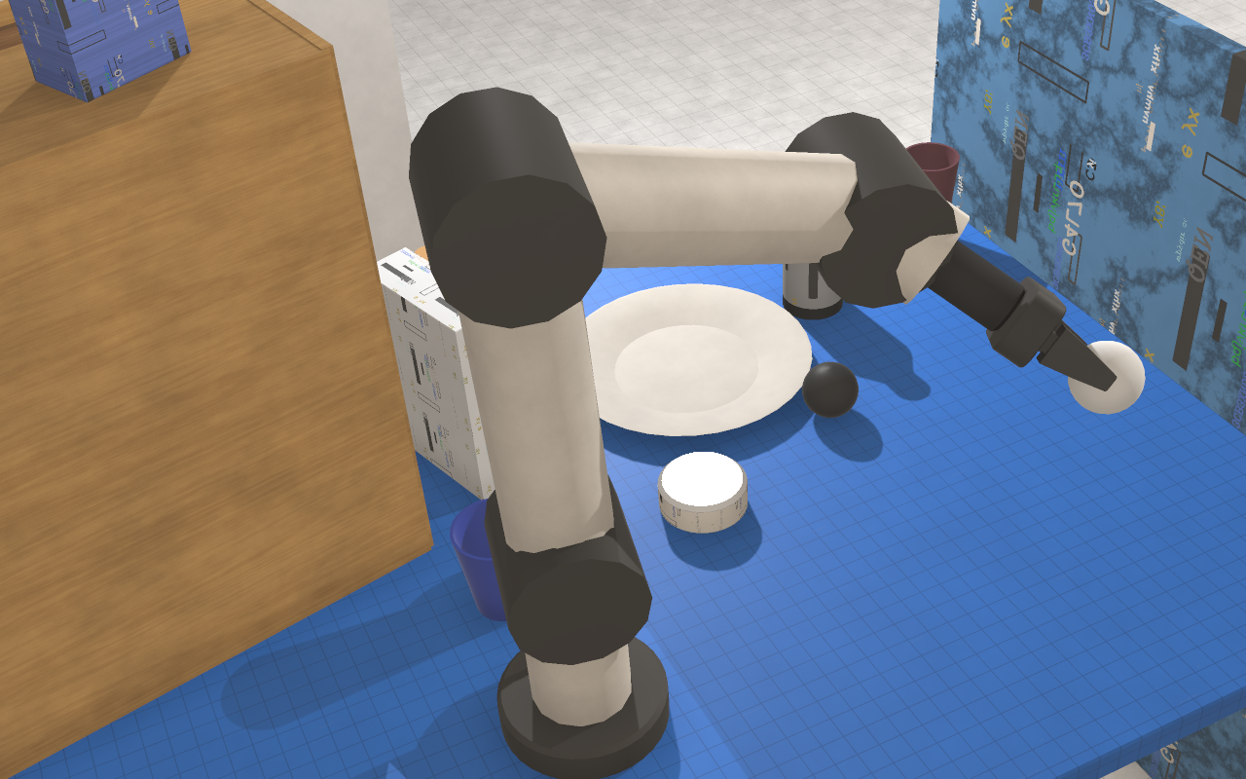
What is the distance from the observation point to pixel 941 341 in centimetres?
162.8

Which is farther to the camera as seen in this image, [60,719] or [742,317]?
[742,317]

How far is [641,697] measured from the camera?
4.021 ft

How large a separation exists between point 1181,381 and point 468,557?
0.838m

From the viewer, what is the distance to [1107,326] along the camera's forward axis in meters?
1.740

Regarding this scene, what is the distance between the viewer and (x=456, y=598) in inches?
54.18

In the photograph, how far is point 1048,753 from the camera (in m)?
1.198

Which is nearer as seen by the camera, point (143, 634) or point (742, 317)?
point (143, 634)

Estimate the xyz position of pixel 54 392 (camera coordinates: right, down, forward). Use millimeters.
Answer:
(-416, 2, 1107)

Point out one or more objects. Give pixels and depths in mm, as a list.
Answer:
- can (703, 492): 1414 mm
- plate (694, 358): 1627 mm

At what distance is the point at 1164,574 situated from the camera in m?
1.339

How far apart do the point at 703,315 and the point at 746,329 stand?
0.179 feet

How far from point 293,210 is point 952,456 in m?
0.691

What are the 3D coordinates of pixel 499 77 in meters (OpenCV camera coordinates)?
(-0.299, -0.757, 3.666)

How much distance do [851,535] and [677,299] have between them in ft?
1.328

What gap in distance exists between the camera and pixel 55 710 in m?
1.246

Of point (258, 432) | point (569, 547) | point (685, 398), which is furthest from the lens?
point (685, 398)

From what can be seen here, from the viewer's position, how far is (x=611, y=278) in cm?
176.5
